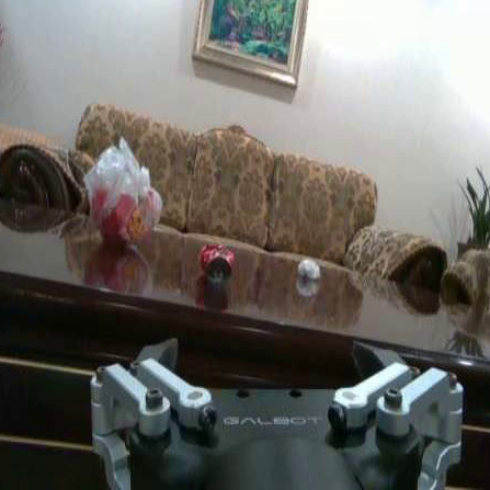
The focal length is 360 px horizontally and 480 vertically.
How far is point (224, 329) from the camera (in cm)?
54.2
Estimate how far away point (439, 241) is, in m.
2.82
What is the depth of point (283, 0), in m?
2.57
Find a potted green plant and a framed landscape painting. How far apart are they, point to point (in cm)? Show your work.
Potted green plant: pixel (488, 211), depth ≈ 261.3 cm
Framed landscape painting: pixel (251, 16), depth ≈ 256.7 cm
Difference in the image plane ≈ 203.7 cm
Depth difference = 261.3 - 256.7 = 4.6 cm
Distance = sqrt(difference in the image plane^2 + depth difference^2) = sqrt(203.7^2 + 4.6^2) = 203.8 cm
